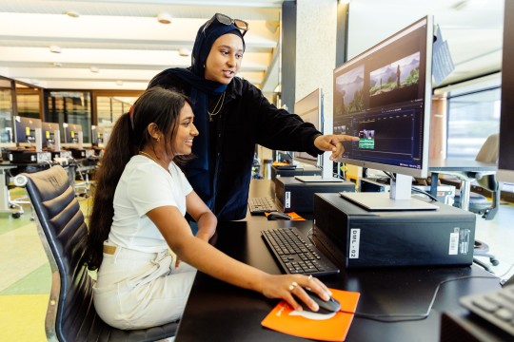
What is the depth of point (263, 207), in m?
1.579
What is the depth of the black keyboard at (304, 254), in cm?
85.3
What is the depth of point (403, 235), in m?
0.794
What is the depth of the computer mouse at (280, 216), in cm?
134.5
